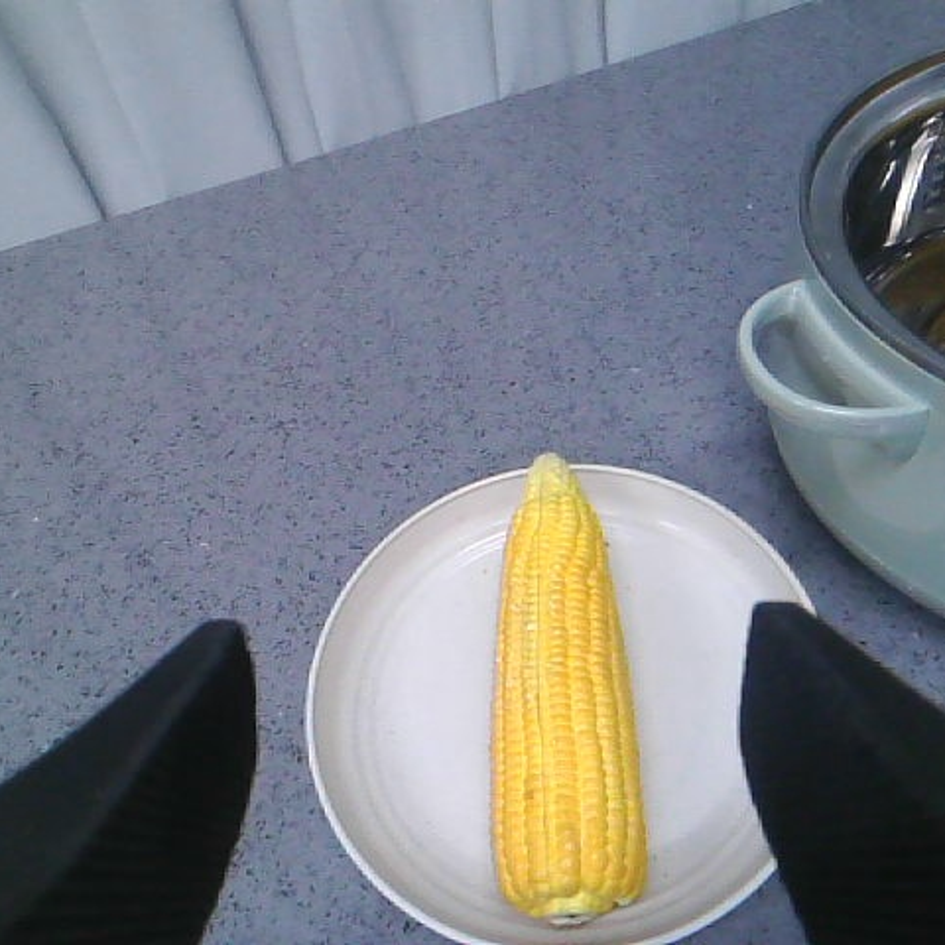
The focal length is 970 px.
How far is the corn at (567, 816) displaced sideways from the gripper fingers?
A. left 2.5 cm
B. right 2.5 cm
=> B. right 2.5 cm
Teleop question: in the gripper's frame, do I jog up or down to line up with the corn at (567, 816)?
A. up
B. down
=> B. down
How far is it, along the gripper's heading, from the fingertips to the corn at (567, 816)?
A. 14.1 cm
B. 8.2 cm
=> A. 14.1 cm
